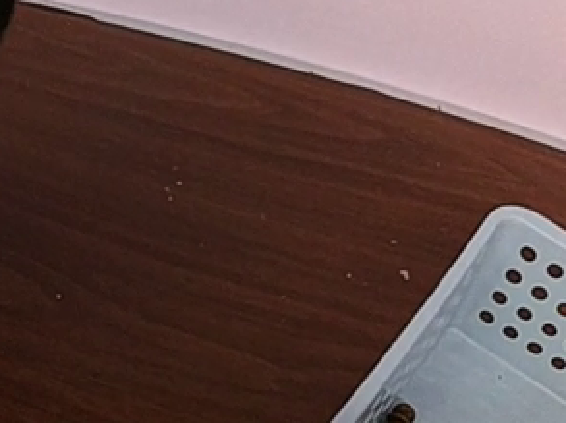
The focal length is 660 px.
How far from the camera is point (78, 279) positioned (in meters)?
0.32

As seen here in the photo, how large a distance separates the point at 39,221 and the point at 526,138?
36.0 cm

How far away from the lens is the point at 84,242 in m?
0.33

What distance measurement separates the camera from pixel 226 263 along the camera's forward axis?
340 mm

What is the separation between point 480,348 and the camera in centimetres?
32.1

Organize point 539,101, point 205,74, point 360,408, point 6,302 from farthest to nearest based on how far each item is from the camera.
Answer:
1. point 539,101
2. point 205,74
3. point 6,302
4. point 360,408

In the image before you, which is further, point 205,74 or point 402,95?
point 402,95

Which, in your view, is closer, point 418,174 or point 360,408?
point 360,408

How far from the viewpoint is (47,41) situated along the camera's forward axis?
1.472 ft

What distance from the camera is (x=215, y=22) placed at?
19.61 inches

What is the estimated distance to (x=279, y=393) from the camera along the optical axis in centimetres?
29.3

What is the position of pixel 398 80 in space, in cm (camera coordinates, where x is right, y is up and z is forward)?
(9.0, 10.2, 49.9)

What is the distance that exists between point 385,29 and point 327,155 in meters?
0.13

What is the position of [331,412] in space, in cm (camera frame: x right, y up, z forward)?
(2.2, -9.2, 29.0)

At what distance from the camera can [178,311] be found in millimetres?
314

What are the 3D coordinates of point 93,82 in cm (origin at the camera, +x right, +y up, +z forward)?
(-12.7, 8.7, 42.3)

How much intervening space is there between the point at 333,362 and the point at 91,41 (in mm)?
295

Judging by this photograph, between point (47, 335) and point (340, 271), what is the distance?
0.15 meters

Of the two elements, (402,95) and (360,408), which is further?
(402,95)

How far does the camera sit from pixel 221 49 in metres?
0.47

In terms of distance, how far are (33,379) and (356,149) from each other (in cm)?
24.5

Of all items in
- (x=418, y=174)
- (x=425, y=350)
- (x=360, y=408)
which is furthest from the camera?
(x=418, y=174)

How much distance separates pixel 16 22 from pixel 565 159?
1.397 ft
